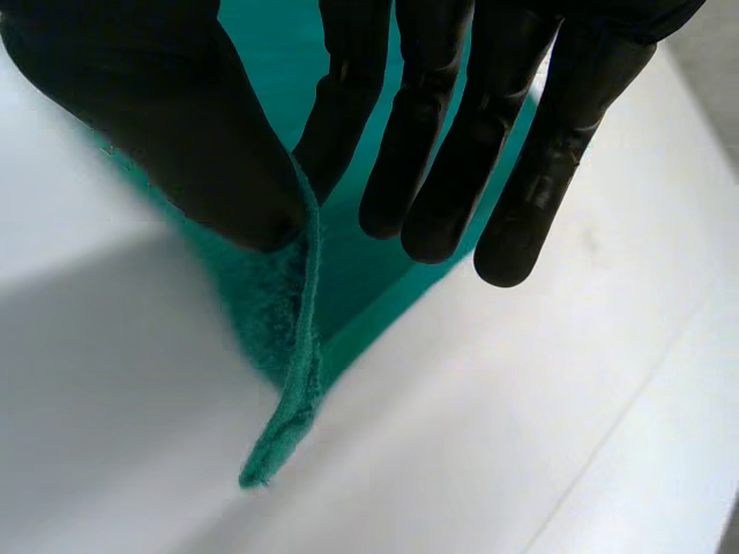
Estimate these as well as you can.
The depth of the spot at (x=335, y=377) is 0.22 m.
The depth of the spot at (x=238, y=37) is 0.24 m.
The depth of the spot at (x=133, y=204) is 0.19 m.
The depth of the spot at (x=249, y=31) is 0.25 m.
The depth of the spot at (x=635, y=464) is 0.31 m.
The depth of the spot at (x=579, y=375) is 0.31 m.
